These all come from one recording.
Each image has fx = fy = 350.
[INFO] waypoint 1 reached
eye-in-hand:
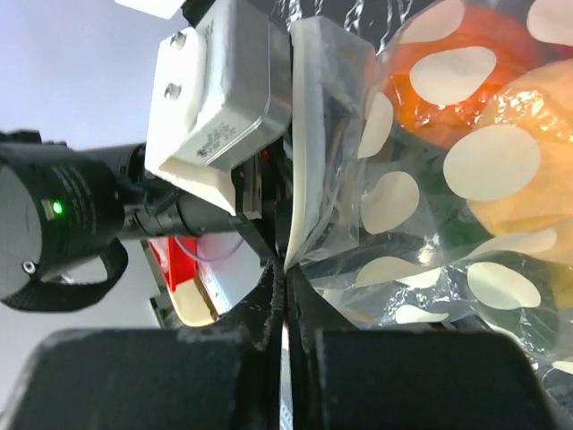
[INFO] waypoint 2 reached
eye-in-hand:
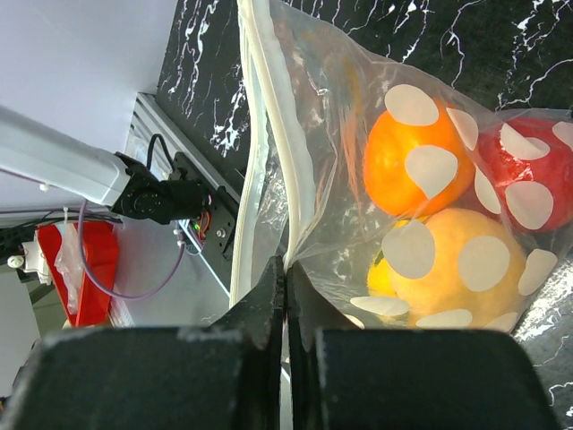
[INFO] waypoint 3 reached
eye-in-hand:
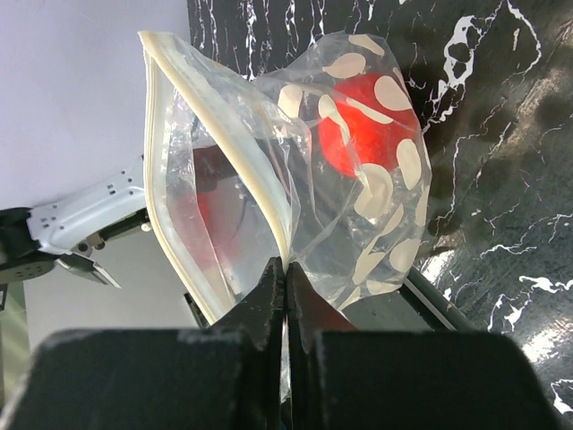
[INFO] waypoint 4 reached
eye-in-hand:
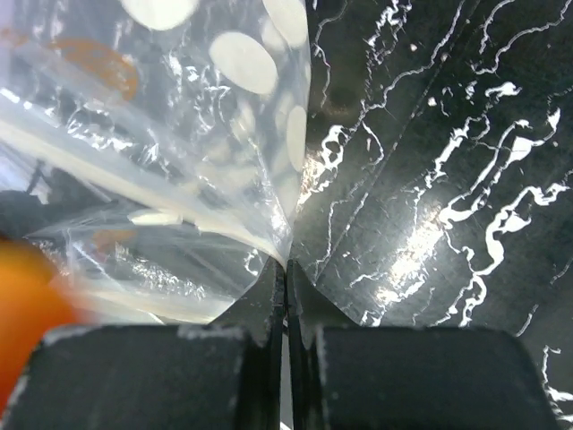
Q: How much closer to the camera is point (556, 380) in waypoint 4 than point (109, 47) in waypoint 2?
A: 32.5 cm.
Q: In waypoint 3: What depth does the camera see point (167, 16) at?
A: 66.6 cm.
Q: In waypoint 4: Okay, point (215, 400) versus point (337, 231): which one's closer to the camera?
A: Point (215, 400).
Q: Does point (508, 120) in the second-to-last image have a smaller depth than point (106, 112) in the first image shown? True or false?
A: True.
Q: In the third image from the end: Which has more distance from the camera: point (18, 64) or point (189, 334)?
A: Point (18, 64).
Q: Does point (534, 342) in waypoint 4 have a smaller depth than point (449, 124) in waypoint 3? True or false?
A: False.
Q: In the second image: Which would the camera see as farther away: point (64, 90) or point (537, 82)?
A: Point (64, 90).
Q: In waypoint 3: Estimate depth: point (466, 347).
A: 3.3 cm.
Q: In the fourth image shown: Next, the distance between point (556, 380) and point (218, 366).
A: 38.7 cm.
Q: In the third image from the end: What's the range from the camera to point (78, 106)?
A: 66.5 cm.
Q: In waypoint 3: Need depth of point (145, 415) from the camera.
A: 3.0 cm.
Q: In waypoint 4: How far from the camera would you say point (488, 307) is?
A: 31.8 cm.
